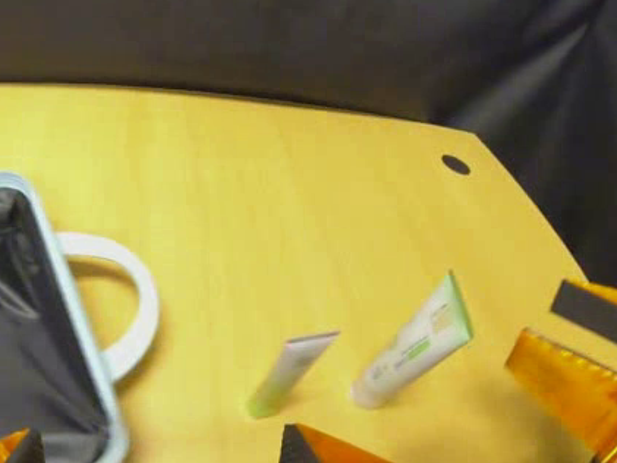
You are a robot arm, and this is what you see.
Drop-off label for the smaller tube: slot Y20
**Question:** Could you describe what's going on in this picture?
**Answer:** Two squeeze tubes, one bigger than the other, stand on a yellowish wooden surface with a white ring-shaped item and part of a dark, light-rimmed container to the left. Orange and black gripper parts show along the bottom and right edges. Dark material covers the background, and there is a small dark oval spot near the far corner of the surface.

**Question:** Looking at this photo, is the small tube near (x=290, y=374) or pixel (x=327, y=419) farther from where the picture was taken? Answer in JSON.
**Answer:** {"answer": "pixel (x=327, y=419)"}

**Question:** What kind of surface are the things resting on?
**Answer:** A light yellowish wooden tabletop

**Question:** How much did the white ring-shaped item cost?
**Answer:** I can't tell its price from a photo.

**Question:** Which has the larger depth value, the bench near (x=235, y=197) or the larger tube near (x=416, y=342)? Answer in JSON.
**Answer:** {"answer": "bench"}

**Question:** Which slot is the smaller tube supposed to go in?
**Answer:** It should go in slot Y20.

